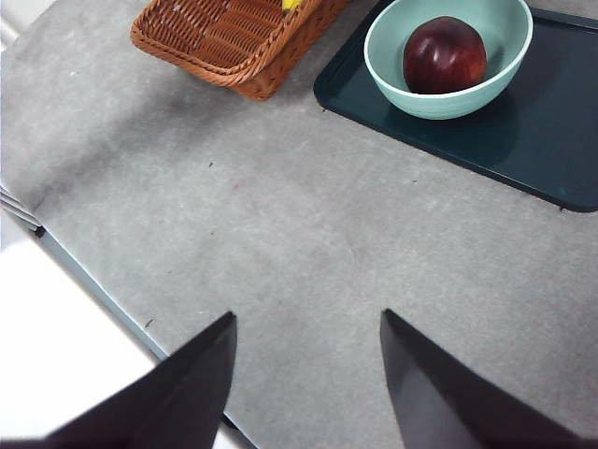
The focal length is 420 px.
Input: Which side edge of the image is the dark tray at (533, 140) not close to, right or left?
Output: left
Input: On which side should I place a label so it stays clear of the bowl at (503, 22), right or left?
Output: left
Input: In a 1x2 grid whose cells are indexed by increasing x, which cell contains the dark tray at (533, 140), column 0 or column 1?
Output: column 1
